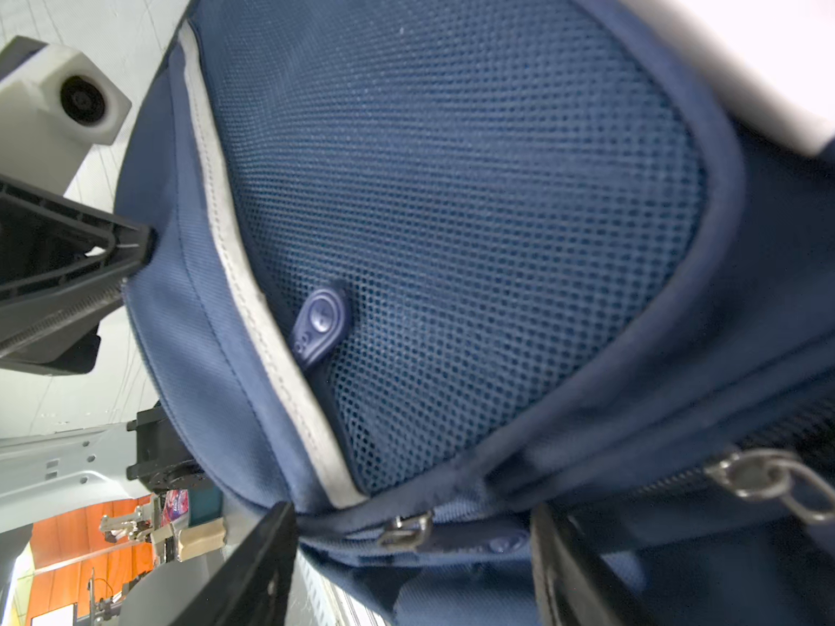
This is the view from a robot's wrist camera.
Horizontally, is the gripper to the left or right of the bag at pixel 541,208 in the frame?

left

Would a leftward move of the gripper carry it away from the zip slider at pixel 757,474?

yes

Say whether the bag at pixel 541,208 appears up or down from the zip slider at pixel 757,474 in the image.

up

